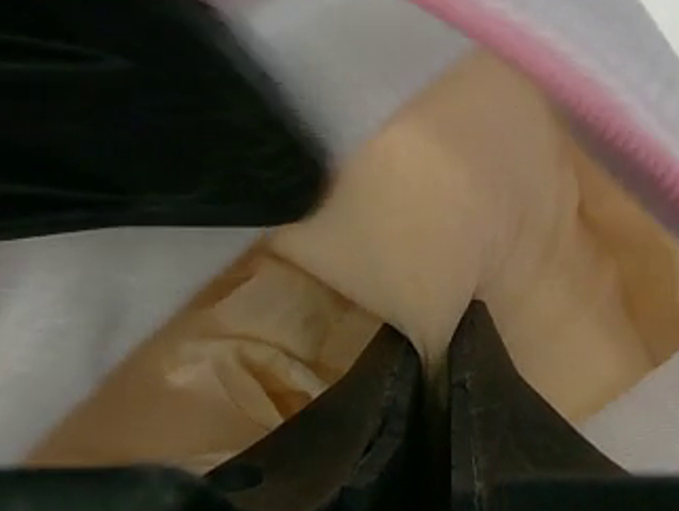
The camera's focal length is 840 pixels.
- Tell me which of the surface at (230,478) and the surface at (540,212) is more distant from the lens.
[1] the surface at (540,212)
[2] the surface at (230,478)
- 1
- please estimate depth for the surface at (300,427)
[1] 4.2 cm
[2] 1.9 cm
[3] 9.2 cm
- 3
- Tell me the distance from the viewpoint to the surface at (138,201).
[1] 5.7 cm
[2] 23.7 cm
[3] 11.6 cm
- 3
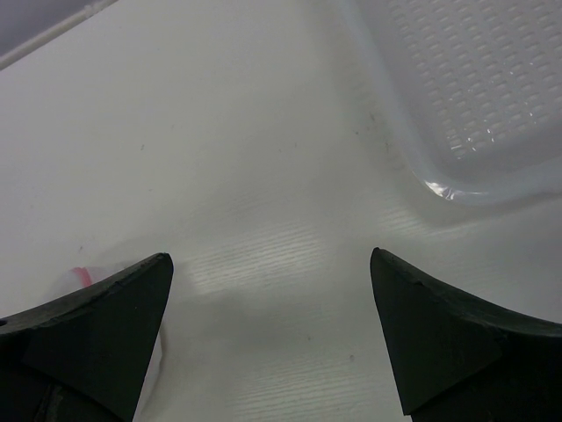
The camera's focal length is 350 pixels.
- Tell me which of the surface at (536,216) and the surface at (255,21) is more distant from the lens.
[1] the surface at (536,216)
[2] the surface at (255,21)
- 2
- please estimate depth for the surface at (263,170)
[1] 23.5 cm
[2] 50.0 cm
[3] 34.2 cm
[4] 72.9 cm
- 3
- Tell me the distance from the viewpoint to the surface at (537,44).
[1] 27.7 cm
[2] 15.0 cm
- 1
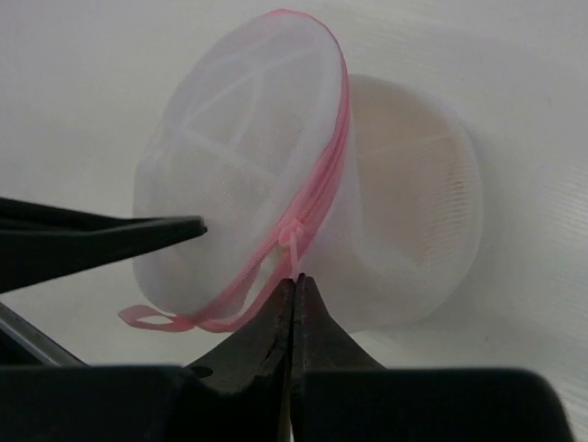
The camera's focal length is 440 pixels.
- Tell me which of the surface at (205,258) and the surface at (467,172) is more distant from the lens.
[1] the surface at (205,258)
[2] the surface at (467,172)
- 2
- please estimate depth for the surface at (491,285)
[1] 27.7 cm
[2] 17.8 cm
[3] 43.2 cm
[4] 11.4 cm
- 1
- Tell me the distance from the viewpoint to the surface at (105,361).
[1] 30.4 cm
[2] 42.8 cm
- 2
